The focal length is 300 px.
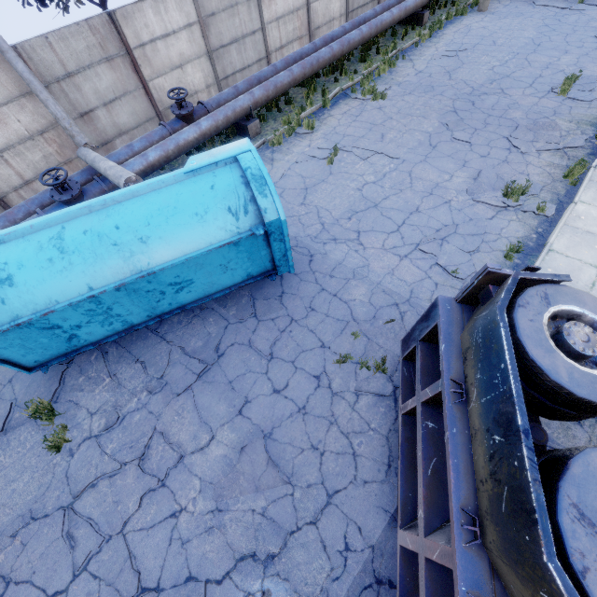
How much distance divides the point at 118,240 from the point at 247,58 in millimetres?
11941

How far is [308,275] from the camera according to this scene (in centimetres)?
710

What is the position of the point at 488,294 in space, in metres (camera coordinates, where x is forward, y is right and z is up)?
(3.33, 2.12, 0.05)

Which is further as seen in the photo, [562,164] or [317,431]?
[562,164]

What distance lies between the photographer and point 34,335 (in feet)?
16.8

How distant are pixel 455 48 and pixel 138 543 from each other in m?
19.7

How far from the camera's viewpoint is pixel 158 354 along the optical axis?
20.8ft

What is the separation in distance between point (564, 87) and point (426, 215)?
7807 millimetres

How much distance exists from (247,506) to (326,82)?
15284 millimetres

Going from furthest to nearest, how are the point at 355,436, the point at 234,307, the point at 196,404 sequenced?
the point at 234,307, the point at 196,404, the point at 355,436

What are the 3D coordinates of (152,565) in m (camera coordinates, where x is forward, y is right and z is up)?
(4.39, -2.15, -3.93)

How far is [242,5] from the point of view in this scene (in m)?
11.3

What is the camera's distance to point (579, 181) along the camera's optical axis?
7820 millimetres

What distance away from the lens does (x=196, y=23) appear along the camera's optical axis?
10445 millimetres

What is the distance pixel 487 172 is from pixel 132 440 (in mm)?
10511

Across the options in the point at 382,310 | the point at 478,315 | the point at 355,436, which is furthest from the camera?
the point at 382,310

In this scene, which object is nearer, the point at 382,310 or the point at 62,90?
the point at 382,310

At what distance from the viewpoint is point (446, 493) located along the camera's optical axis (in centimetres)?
317

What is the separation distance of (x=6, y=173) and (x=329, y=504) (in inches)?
476

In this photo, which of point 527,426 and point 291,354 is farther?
point 291,354

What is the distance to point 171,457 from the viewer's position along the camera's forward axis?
16.9 ft

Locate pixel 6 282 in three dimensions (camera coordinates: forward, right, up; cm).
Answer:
(456, -446, 25)

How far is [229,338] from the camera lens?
6.39 m
